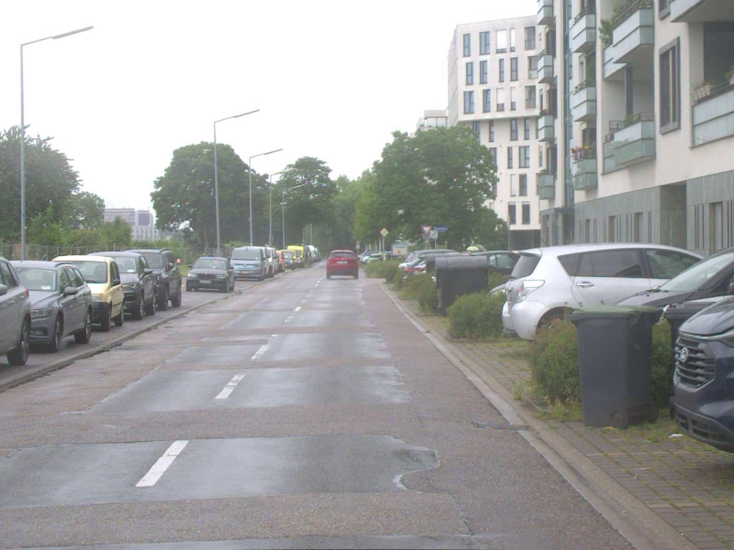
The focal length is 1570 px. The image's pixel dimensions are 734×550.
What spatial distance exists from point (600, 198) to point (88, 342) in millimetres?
37621

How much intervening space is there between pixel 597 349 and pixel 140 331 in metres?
20.5

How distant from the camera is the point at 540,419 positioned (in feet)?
49.5

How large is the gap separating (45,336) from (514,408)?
36.6ft

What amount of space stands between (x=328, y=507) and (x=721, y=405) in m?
2.58

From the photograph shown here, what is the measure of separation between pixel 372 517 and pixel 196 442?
4.53m

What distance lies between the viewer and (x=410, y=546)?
8.37 m

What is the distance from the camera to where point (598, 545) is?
8.37 m

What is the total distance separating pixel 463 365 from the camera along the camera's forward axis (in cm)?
2235

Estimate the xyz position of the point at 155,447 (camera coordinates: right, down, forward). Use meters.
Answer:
(-1.77, 1.44, 13.17)

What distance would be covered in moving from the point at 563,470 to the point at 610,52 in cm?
5048

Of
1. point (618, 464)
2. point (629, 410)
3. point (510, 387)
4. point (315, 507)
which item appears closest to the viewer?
point (315, 507)

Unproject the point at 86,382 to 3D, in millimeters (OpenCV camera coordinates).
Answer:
(-3661, 1406, 20551)

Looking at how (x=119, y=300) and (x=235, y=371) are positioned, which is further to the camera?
(x=119, y=300)

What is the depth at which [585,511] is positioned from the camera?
966 cm

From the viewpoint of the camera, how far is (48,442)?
13.8m

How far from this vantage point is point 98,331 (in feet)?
93.4

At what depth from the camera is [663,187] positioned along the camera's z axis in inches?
1995

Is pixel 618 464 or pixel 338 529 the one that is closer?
pixel 338 529

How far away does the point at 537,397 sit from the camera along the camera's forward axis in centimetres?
1633

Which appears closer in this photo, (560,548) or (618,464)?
(560,548)

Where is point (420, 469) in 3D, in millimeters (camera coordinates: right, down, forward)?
(387, 1386, 11285)

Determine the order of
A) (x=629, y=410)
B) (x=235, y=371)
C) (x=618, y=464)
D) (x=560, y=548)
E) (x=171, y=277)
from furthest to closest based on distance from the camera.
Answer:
(x=171, y=277) > (x=235, y=371) > (x=629, y=410) > (x=618, y=464) > (x=560, y=548)
